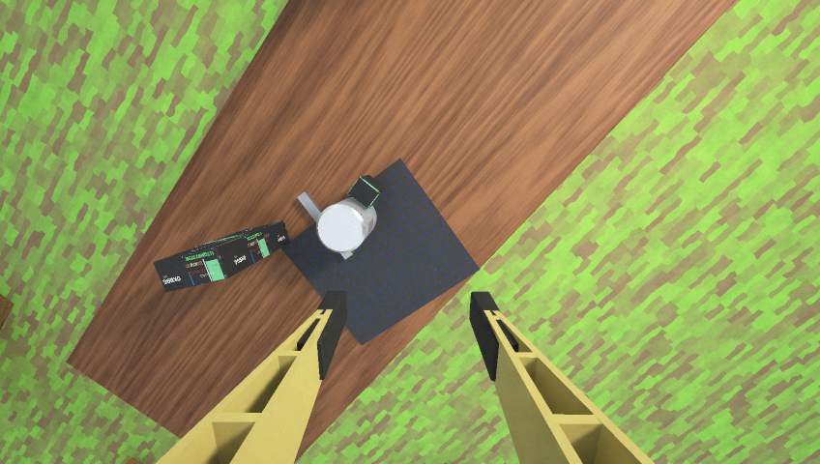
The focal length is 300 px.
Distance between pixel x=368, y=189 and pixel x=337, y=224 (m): 0.070
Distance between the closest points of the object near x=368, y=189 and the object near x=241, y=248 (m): 0.154
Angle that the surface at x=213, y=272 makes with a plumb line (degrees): 90
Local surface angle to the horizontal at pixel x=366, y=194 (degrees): 0
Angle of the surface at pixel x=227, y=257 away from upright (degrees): 0
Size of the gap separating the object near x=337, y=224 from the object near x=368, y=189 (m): 0.006
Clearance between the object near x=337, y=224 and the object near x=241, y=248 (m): 0.098
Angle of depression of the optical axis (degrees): 77
